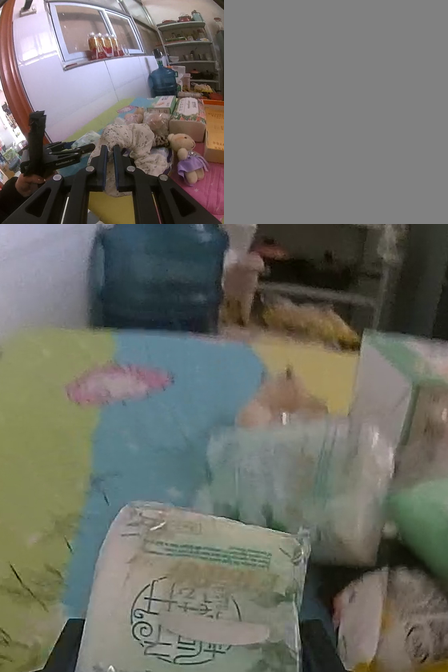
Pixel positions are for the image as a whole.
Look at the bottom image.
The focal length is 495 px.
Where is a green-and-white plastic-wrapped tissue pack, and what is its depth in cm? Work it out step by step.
Pixel: (189, 653)
Opposite edges: (78, 649), (301, 652)
Size in the image = sqrt((301 - 78)**2 + (652 - 649)**2) = 223 px
True size ~ 4.7 cm
Distance from the camera = focal length * true size / size in the image = 495 * 4.7 / 223 = 10.4 cm
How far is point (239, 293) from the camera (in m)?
1.388
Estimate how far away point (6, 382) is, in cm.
35.1
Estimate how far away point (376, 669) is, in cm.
14.5
